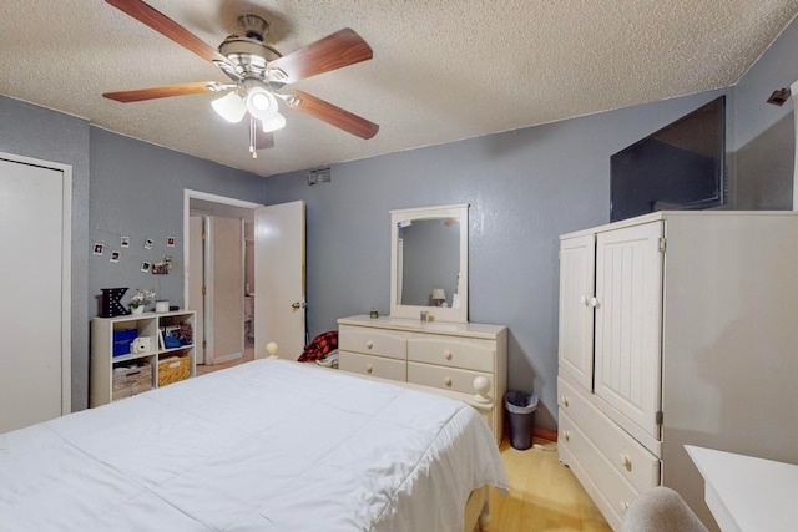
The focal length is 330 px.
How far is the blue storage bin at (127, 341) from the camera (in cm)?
260.5
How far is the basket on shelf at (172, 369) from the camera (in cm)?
288.2
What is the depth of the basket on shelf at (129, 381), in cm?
261.5
